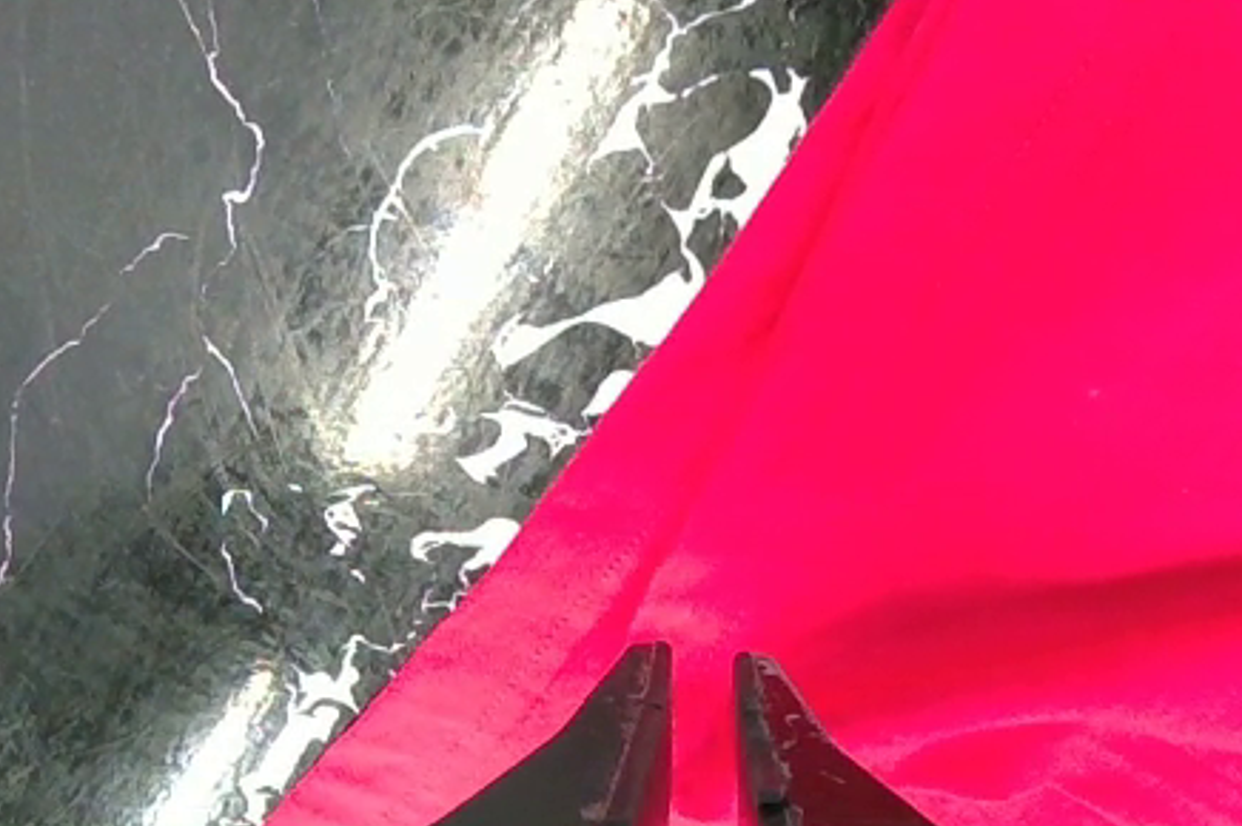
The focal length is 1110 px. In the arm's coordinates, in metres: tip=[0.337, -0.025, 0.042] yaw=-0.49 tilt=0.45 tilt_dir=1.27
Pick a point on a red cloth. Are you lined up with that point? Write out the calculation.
Red cloth: at (1132, 420)
Going straight down, the gripper lands at: (718, 596)
Gap right in the image: about 0.057 m
Gap up in the image: about 0.031 m
Image right, in the arm's axes = (cos(yaw), sin(yaw)) = (cos(-0.49), sin(-0.49)) = (0.882, -0.471)
Image up, in the arm's axes = (-sin(yaw), cos(yaw)) = (0.471, 0.882)
Move = gap right * image right + gap up * image up = 0.057 * (0.882, -0.471) + 0.031 * (0.471, 0.882) = (0.065, 0.000) m
Target = tip + move = (0.337, -0.025) + (0.065, 0.000) = (0.402, -0.025) m
Distance to move = sqrt(0.065^2 + 0.000^2) = 0.065 m
Lined up (within 0.02 m)? 0.065 >= 0.02, so no
